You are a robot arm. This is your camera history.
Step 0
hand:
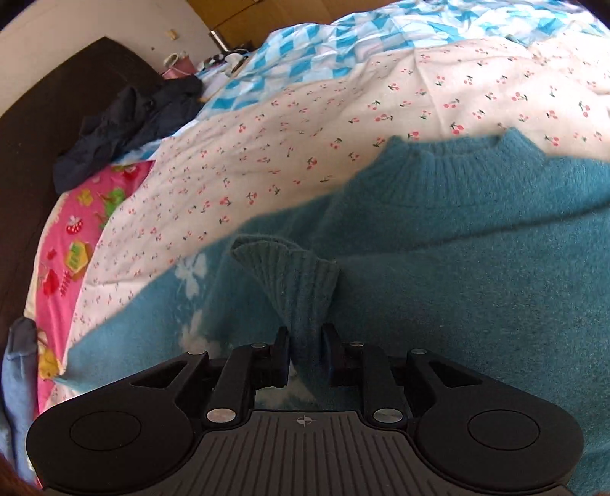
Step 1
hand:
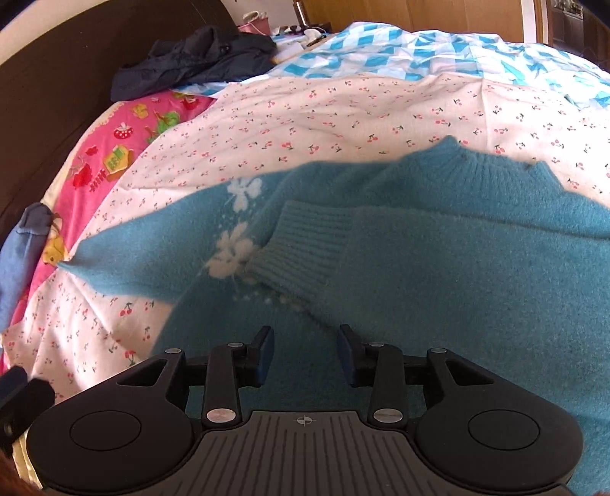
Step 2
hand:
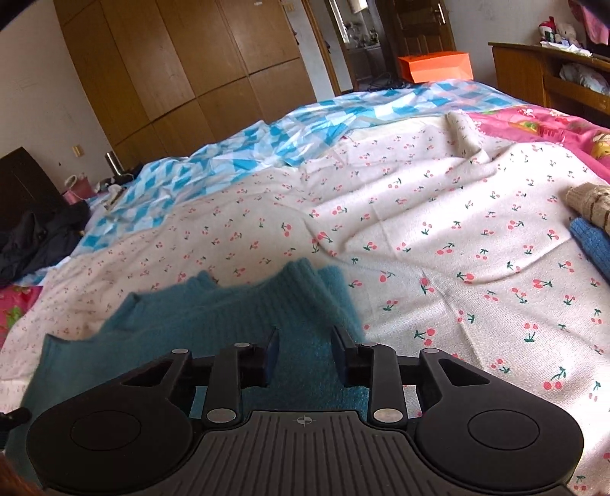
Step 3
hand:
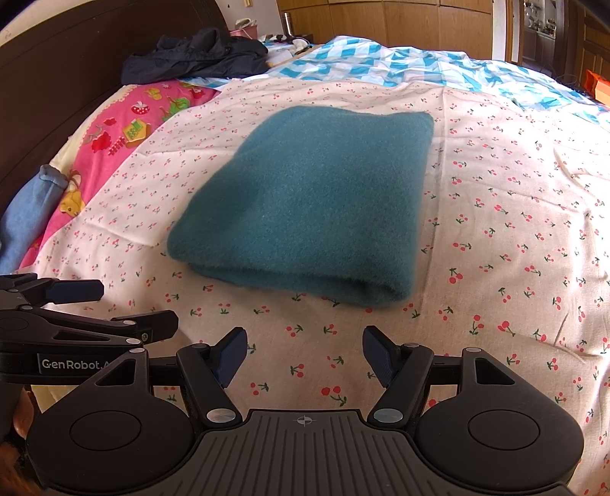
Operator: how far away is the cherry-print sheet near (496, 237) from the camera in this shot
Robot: 238 millimeters
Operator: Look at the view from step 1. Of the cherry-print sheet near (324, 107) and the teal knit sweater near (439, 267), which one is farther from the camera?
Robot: The cherry-print sheet
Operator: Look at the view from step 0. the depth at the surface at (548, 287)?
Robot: 113 millimeters
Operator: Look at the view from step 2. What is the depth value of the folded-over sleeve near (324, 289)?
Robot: 201 millimeters
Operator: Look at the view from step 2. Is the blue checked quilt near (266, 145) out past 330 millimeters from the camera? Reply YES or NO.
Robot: YES
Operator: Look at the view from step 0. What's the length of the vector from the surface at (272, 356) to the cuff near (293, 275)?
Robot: 50 millimeters
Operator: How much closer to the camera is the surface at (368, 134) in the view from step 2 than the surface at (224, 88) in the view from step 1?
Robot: 144 millimeters
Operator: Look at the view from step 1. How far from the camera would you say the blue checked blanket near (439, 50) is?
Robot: 492 millimeters
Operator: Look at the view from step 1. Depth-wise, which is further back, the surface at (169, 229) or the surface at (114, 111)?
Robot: The surface at (114, 111)
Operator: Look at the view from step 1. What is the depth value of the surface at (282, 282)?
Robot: 203 millimeters
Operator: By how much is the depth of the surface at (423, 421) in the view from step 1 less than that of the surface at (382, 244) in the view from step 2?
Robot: 207 millimeters
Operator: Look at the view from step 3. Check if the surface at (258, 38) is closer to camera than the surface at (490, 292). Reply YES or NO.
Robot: NO
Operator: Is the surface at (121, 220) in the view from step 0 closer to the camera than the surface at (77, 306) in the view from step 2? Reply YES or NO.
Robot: NO
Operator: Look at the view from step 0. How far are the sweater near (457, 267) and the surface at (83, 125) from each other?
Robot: 1013 millimeters
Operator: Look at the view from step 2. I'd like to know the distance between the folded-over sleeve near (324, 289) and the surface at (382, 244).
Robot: 90 millimeters
